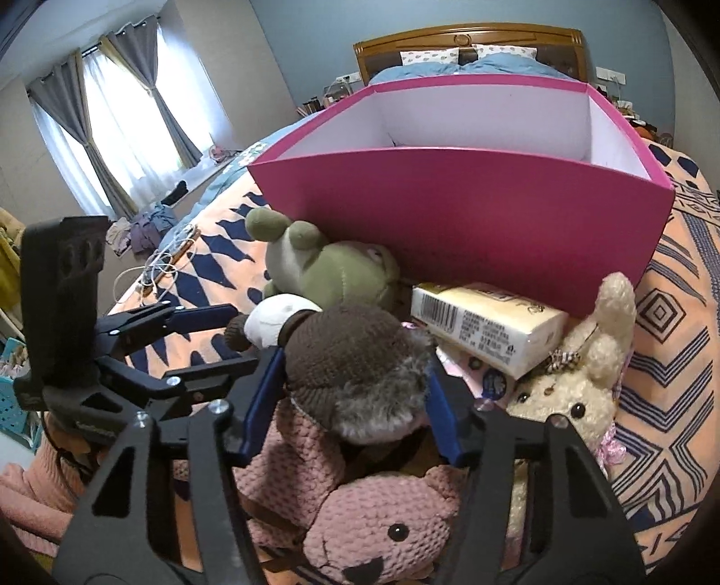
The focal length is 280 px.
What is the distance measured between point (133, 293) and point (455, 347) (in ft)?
1.66

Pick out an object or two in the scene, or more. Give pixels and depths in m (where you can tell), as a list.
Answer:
- pink bear (382, 526)
- pink box (473, 216): 0.119 m
- brown knitted plush (355, 359): 0.095 m

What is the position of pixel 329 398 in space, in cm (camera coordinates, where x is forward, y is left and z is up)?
(9.3, 0.7, -4.2)

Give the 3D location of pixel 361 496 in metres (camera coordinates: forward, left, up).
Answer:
(0.078, -0.005, -0.077)

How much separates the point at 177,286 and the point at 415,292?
0.33 m

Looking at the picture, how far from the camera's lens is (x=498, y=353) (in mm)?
99

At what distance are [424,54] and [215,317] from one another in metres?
2.09

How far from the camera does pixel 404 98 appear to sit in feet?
0.93

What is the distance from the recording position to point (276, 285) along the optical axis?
0.21 metres

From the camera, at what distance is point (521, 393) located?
0.10m

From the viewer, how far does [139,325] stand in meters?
0.15

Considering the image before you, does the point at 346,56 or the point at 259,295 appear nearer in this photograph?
the point at 259,295

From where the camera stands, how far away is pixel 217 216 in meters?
0.44

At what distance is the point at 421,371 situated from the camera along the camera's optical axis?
94mm

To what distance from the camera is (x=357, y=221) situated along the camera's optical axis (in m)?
0.18

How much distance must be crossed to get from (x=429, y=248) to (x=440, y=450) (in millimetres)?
111

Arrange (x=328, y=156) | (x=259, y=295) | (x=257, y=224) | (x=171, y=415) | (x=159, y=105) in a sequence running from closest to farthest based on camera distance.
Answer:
(x=171, y=415), (x=328, y=156), (x=257, y=224), (x=259, y=295), (x=159, y=105)

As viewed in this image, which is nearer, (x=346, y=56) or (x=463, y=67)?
(x=463, y=67)
